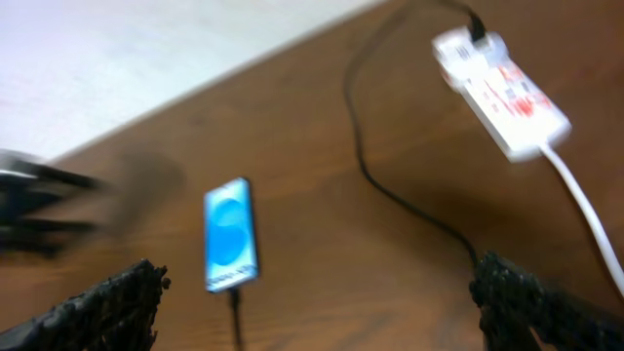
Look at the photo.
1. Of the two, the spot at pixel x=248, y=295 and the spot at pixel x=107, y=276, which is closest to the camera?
The spot at pixel x=248, y=295
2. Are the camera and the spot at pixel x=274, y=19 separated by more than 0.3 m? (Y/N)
Y
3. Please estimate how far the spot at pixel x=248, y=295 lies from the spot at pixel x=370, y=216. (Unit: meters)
0.178 m
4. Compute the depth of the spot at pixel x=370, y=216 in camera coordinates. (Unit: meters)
0.374 m
